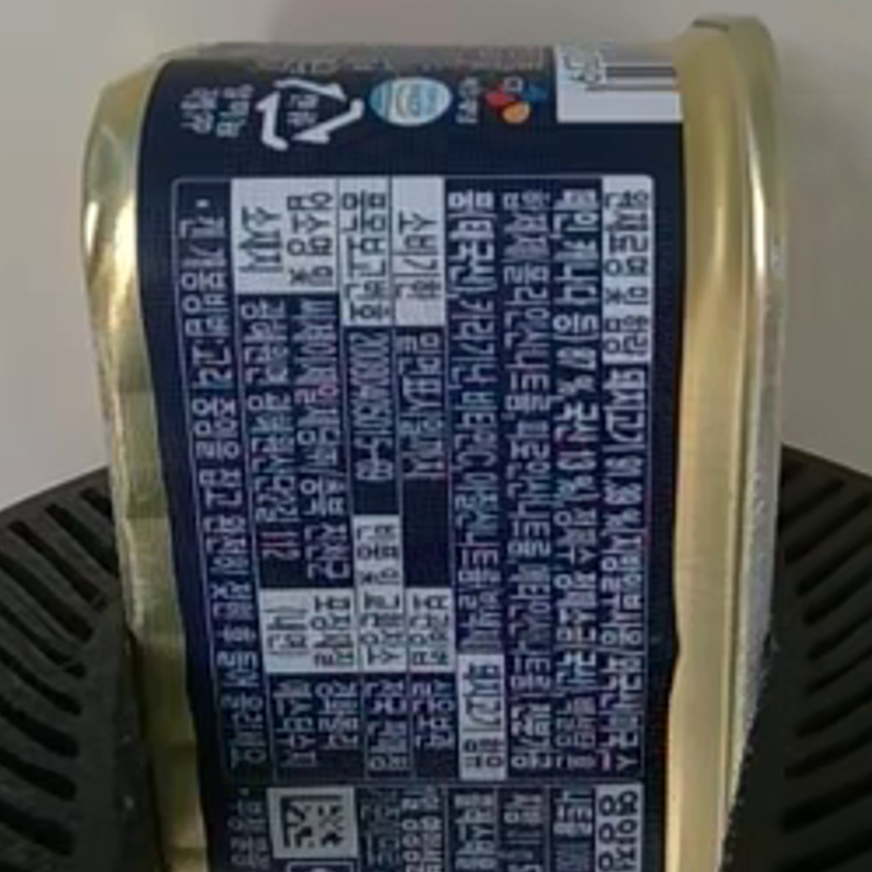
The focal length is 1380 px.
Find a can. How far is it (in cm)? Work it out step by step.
Position in the image: (439, 302)
Edges: (125, 569), (768, 537)
Span in the image = √((768 − 125)² + (569 − 537)²) = 644 px
Physical span ≈ 4.5 cm
Depth = focal length × physical span ÷ span in the image = 1380 × 4.5 ÷ 644 = 9.6 cm
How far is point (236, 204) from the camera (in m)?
0.088
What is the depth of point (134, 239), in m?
0.089
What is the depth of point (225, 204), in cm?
8.8
